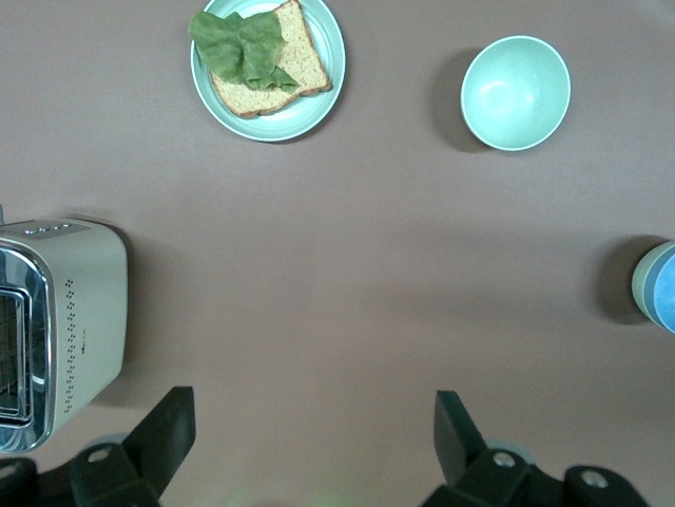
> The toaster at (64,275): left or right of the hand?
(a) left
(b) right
(a)
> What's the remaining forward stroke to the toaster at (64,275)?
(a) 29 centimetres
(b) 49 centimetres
(a)
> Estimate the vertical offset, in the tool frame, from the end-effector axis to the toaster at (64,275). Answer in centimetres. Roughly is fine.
Up by 2 centimetres
